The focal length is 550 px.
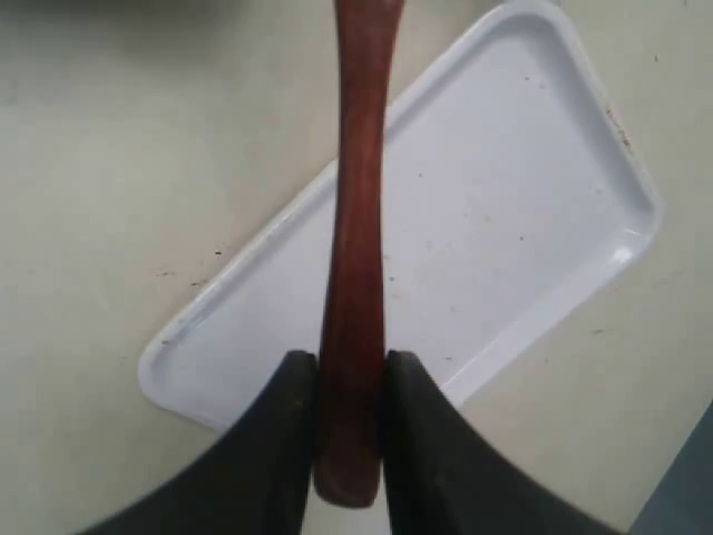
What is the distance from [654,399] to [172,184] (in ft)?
1.416

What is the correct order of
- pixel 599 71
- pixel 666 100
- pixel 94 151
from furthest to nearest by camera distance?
pixel 666 100
pixel 599 71
pixel 94 151

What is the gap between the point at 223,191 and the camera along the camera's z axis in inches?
9.28

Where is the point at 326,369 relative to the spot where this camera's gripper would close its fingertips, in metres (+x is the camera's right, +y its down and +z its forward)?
(-0.005, -0.008, -0.014)

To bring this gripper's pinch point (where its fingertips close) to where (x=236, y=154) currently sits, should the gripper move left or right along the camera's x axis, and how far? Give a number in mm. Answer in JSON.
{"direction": "left", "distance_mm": 49}

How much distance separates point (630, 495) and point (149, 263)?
53.6 cm

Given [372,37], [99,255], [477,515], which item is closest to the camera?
[477,515]

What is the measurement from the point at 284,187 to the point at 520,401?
258 mm

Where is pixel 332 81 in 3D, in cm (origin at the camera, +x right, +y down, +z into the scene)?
(-0.9, -6.7, 22.6)

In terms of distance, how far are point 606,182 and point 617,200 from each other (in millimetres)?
18

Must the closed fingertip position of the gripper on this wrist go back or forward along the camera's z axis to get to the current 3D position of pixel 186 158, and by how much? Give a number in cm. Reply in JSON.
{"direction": "forward", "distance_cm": 10.3}

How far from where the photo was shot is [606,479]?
1.698ft

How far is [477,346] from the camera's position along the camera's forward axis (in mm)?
346

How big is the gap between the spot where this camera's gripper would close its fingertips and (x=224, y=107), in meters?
0.140

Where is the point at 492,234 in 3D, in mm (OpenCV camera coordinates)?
(75, -5, 299)

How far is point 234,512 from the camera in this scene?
0.063 meters

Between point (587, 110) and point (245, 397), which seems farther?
point (245, 397)

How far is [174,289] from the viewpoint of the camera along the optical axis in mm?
254

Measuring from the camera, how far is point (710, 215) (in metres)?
0.356

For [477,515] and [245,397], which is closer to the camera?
[477,515]

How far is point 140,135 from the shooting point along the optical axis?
0.699 feet

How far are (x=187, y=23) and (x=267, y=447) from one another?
168mm

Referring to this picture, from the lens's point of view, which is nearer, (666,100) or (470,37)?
(470,37)

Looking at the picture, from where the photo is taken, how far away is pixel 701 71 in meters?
0.289

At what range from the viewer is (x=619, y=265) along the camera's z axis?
13.27 inches

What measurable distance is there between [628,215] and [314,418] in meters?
0.282

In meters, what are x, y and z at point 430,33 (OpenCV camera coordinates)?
(0.031, -0.087, 0.229)
